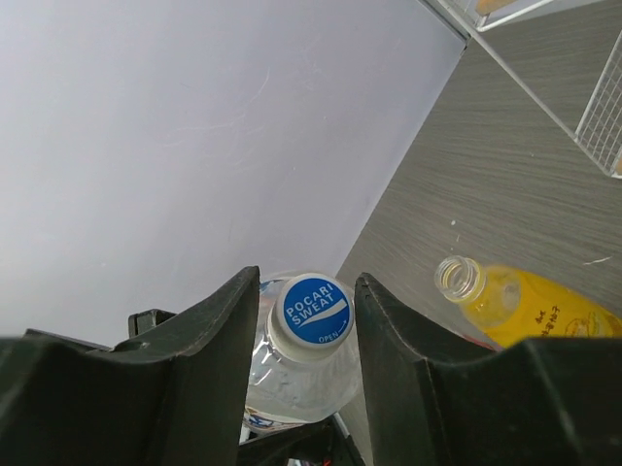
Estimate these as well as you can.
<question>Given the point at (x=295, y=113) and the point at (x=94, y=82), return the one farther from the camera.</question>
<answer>The point at (x=295, y=113)</answer>
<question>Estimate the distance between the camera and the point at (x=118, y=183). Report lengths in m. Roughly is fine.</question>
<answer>0.67 meters</answer>
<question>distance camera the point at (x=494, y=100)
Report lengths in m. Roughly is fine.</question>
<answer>0.60 meters</answer>
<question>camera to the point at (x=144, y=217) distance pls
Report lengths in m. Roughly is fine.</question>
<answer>0.70 meters</answer>
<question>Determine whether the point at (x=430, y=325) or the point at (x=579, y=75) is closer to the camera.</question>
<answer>The point at (x=430, y=325)</answer>
